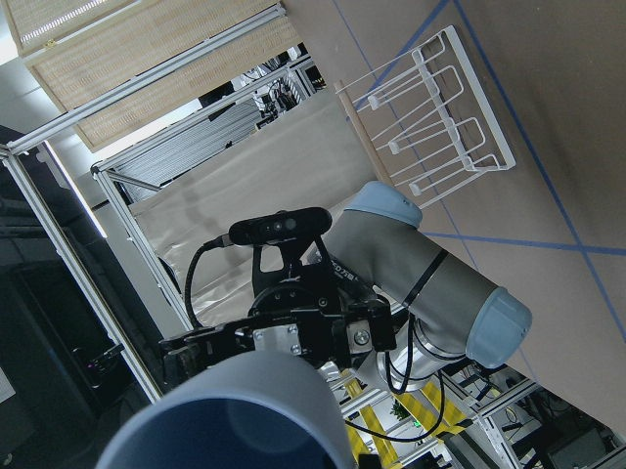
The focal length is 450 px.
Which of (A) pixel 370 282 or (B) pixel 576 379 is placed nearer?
(A) pixel 370 282

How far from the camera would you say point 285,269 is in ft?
1.224

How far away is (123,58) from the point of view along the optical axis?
5.499 ft

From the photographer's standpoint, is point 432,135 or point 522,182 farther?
point 432,135

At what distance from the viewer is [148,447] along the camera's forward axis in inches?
6.17

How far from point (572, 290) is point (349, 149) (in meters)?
1.266

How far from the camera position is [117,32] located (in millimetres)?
1652

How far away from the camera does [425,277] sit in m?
0.429

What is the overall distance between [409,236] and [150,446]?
33.2 cm

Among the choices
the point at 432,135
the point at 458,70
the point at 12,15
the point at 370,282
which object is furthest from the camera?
the point at 12,15

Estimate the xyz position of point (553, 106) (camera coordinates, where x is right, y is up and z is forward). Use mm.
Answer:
(286, 152, 538)

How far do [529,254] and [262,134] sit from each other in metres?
1.299

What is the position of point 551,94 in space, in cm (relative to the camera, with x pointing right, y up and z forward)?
(28.0, 16.4, 53.0)

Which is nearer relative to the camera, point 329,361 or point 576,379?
point 329,361

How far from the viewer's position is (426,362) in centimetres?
48.9

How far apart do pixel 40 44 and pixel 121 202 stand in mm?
634

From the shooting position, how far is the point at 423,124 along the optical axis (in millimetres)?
897

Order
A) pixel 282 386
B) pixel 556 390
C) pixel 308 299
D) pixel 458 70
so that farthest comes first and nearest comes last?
pixel 556 390
pixel 458 70
pixel 308 299
pixel 282 386

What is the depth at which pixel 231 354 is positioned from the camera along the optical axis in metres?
0.302

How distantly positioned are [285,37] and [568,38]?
146.3 cm

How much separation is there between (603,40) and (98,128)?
5.719 feet

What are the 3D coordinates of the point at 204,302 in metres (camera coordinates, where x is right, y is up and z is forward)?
(-0.445, -0.286, 1.853)

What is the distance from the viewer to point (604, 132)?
485 mm
